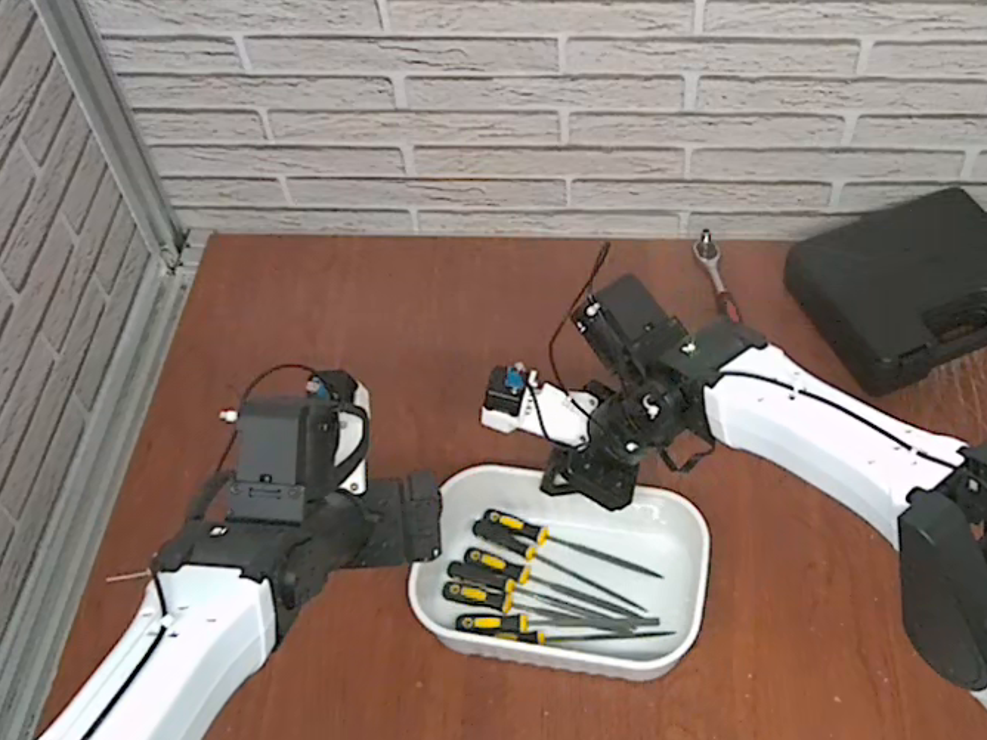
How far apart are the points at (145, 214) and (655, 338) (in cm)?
69.9
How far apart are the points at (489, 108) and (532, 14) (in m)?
0.124
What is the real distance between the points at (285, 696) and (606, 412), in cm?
36.5
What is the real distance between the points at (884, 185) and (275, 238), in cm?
70.4
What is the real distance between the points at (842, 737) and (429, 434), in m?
0.475
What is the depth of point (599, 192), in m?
1.217
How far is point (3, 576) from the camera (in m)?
0.959
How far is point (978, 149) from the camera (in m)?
1.180
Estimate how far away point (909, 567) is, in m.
0.607
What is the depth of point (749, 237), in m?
1.251
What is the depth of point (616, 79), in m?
1.111
